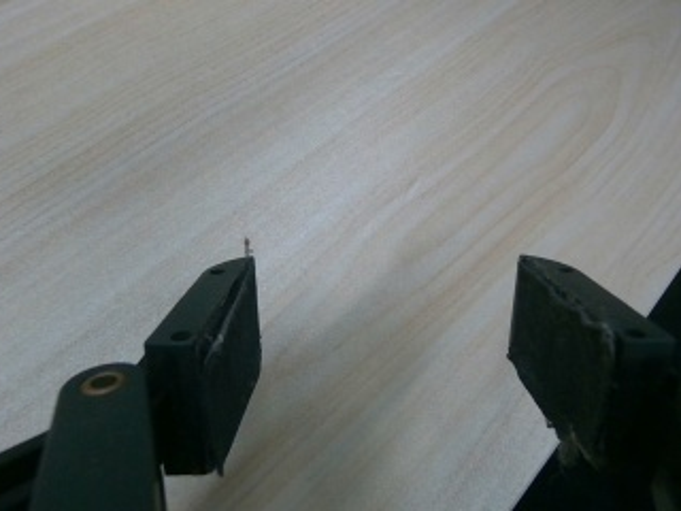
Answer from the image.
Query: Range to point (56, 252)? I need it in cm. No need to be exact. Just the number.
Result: 12
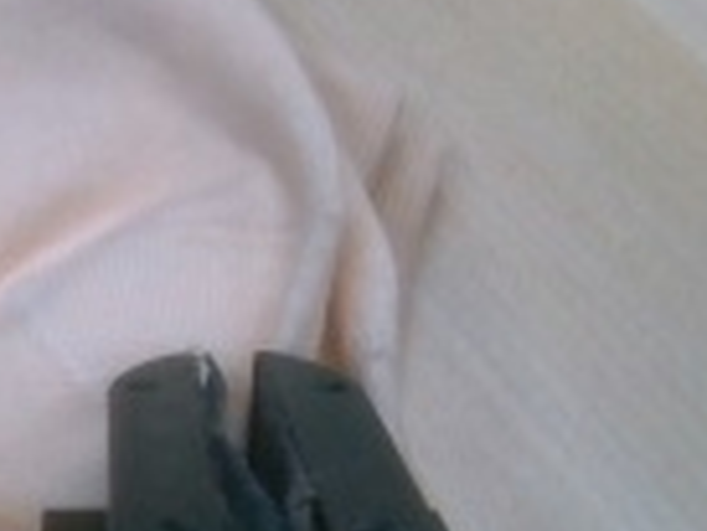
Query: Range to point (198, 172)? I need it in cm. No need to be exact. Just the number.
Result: 11
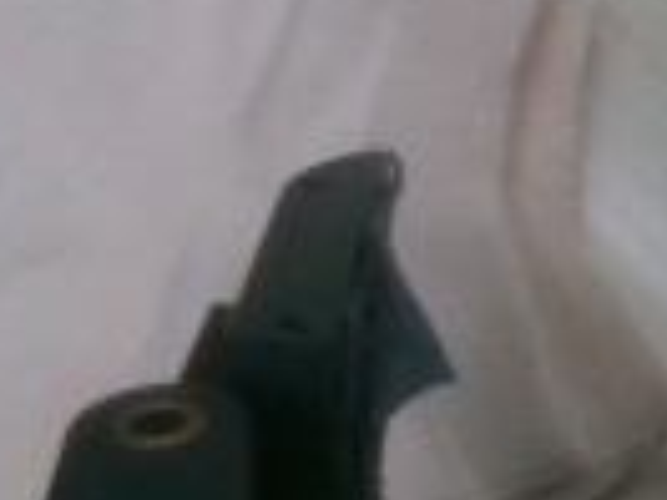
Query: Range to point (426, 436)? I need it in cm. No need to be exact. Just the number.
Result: 13
